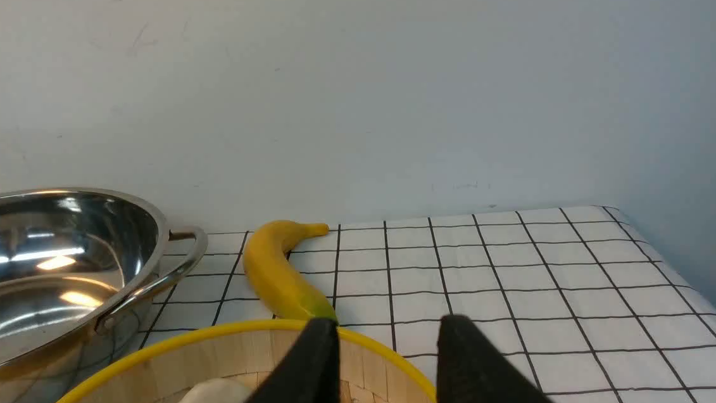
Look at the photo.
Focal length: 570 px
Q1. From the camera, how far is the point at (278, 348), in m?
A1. roughly 0.342 m

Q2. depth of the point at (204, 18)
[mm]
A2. roughly 522 mm

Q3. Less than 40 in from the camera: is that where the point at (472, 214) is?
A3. yes

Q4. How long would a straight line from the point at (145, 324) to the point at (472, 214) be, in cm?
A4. roughly 33.8 cm

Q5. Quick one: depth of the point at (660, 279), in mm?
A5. roughly 480 mm

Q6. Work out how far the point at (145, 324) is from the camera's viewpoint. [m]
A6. roughly 0.467 m

